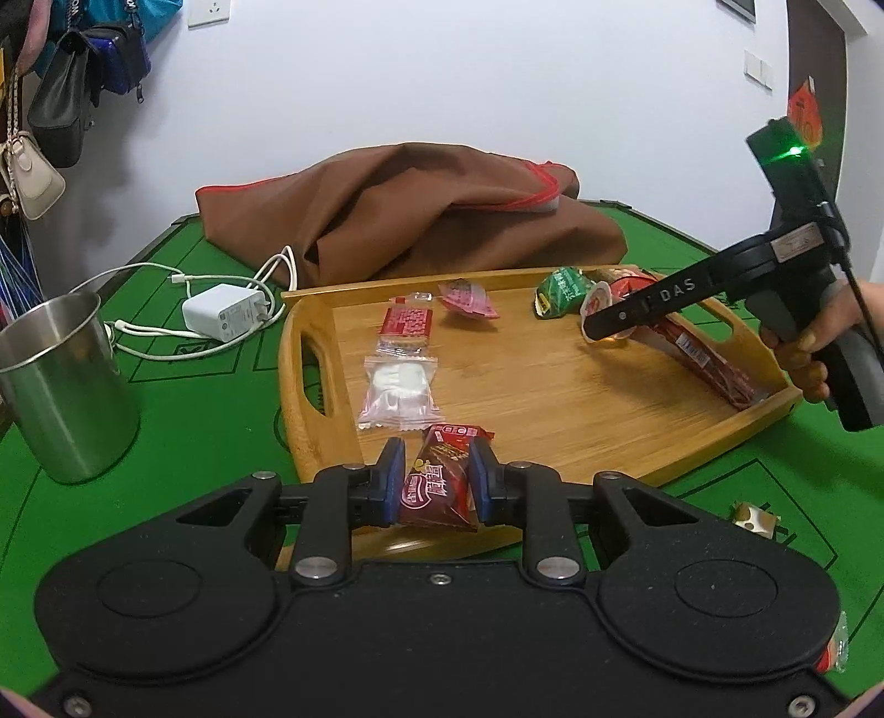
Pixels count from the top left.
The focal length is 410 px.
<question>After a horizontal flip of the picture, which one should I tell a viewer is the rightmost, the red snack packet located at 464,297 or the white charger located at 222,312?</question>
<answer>the white charger</answer>
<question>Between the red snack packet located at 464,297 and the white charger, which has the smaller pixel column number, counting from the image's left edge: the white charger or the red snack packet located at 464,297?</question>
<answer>the white charger</answer>
